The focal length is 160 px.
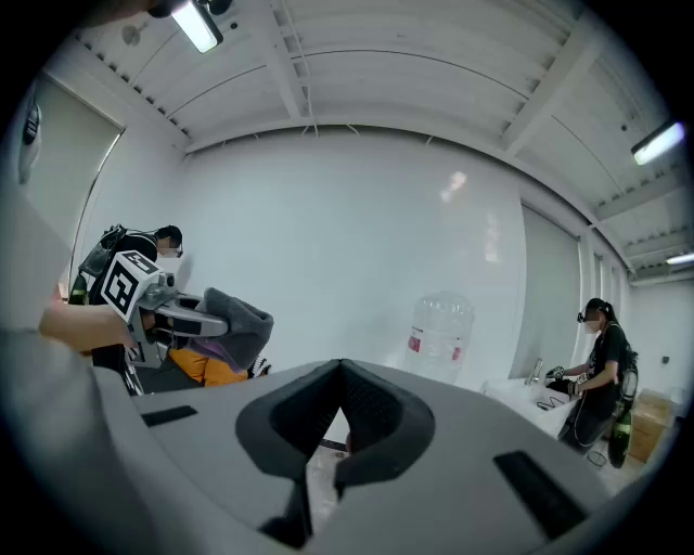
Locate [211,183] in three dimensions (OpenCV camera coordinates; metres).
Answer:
(-1.490, -1.038, 1.358)

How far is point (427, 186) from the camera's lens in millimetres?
1101

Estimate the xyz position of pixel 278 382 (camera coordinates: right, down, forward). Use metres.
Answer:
(-0.035, 0.054, 0.072)

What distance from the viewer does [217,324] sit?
19.2 centimetres

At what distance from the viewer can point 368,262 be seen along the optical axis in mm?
1069

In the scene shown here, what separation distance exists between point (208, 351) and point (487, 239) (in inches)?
62.09

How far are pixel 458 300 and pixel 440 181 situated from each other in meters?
1.037

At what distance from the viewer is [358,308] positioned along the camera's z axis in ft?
3.395

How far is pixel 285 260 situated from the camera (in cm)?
113.2

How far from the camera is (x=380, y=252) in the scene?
1071 millimetres

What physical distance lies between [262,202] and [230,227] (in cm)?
37.2

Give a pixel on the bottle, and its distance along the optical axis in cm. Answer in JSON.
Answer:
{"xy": [440, 336], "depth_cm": 59.2}

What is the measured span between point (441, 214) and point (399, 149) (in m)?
0.704

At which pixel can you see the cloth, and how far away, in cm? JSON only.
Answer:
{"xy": [234, 318], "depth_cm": 20.7}

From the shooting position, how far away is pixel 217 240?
48.68 inches

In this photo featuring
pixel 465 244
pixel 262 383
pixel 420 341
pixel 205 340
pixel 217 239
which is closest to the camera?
pixel 262 383

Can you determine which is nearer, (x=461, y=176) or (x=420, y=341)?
(x=420, y=341)

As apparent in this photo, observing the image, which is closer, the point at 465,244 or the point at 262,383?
the point at 262,383

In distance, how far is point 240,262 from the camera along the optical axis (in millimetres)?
1175
